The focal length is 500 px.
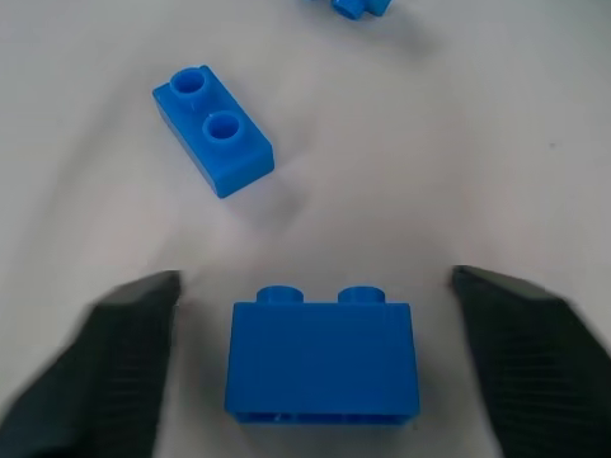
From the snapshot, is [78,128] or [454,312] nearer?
[454,312]

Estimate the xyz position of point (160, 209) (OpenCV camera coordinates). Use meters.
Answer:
(-0.035, -0.005, 0.121)

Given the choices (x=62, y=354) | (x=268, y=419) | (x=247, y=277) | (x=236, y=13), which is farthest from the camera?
(x=236, y=13)

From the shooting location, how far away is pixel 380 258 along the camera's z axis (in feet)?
0.366

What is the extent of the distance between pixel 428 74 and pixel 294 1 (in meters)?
0.049

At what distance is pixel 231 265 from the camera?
0.113 metres

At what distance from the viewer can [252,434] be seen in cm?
9.4

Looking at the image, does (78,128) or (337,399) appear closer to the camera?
(337,399)

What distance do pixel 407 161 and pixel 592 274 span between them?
0.157 feet

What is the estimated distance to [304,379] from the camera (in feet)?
0.281

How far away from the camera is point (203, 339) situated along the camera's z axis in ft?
0.342

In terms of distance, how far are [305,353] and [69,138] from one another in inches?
3.52

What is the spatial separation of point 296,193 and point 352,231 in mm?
17

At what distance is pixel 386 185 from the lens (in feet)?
0.396

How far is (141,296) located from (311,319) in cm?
3.0

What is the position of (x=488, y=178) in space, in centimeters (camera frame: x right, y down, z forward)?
(4.3, -1.2, 12.0)

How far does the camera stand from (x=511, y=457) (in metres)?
0.075

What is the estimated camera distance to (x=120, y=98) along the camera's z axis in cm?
13.8

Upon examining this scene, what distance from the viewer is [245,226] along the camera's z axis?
118 millimetres

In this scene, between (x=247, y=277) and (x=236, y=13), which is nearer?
(x=247, y=277)

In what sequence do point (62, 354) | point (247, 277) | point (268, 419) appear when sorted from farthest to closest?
1. point (247, 277)
2. point (268, 419)
3. point (62, 354)

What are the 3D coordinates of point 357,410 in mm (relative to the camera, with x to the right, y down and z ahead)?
(9, 30, 83)

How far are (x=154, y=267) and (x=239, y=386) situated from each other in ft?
0.133
